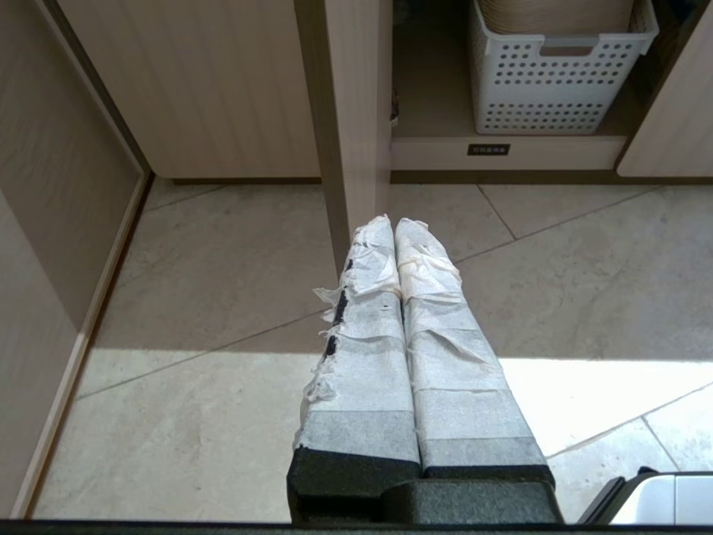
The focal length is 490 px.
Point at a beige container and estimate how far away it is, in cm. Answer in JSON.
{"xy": [525, 10], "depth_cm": 71.5}
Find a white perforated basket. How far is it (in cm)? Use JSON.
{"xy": [542, 94], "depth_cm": 81.4}
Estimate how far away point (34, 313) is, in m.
0.665
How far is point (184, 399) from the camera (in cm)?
73.5
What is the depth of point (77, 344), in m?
0.759
